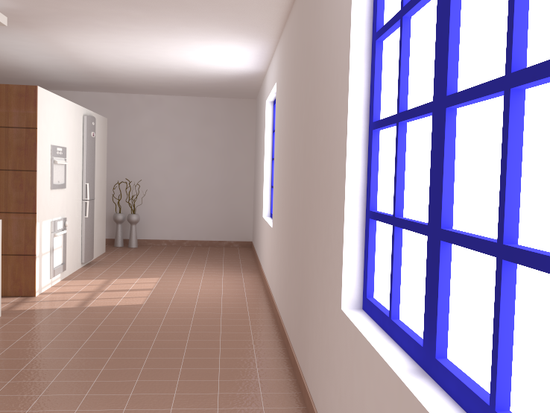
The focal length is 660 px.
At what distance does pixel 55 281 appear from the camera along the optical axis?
23.5 feet

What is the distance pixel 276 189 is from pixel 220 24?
153 cm

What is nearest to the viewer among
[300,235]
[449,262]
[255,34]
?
[449,262]

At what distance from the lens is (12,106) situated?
632 cm

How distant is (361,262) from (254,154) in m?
8.72

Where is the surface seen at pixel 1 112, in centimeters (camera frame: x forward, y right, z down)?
(631, -255, -87)

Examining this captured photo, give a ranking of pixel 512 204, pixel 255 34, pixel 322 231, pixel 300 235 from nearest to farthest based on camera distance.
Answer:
1. pixel 512 204
2. pixel 322 231
3. pixel 300 235
4. pixel 255 34

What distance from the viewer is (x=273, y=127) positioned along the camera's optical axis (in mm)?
8193

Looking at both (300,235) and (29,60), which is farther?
(29,60)

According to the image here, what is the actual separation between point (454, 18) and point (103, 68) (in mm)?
7322

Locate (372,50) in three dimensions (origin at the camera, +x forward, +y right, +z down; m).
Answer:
(2.54, 0.38, -0.60)

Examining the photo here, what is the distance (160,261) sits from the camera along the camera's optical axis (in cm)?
919

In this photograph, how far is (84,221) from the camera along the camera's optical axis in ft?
27.5

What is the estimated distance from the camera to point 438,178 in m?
1.70

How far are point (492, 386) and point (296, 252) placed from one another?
2980 mm

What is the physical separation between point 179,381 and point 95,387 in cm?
48

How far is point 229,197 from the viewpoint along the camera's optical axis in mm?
11215

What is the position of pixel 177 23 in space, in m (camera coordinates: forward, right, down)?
(5.71, -0.83, -1.56)

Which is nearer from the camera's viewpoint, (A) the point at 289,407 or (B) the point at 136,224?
(A) the point at 289,407

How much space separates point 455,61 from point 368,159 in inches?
36.4

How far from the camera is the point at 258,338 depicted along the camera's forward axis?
496 cm

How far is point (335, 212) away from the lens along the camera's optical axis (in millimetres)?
2779

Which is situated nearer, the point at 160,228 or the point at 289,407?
the point at 289,407
